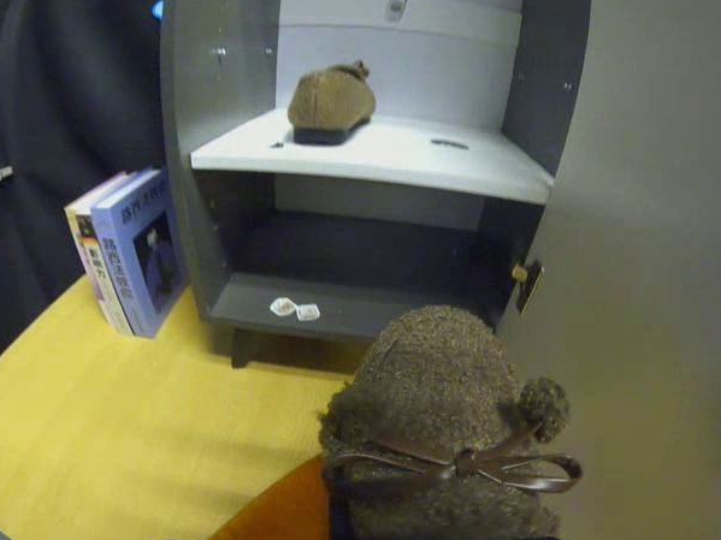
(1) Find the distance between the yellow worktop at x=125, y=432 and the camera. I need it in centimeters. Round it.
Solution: 39
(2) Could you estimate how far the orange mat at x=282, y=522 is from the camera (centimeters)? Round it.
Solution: 9
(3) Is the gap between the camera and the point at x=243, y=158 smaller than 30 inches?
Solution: yes
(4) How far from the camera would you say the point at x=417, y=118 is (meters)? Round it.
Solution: 0.55
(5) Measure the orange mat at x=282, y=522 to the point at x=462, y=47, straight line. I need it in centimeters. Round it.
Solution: 61
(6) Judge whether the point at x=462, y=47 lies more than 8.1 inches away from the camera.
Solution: yes
